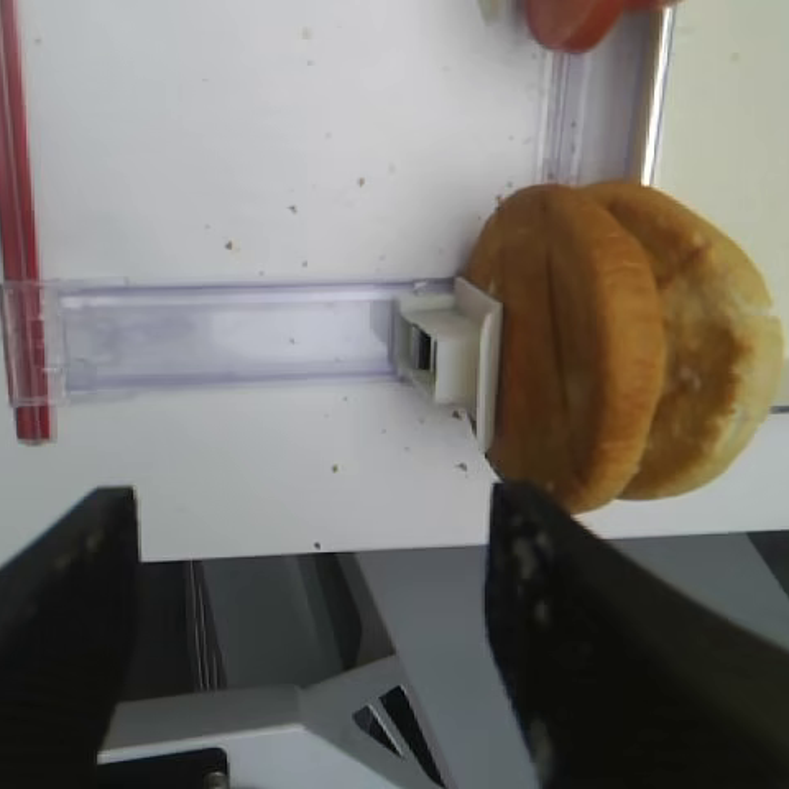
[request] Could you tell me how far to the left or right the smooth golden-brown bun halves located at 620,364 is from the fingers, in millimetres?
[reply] 69 mm to the right.
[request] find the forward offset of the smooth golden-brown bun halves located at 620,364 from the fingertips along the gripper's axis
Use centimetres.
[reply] ~6.3 cm.
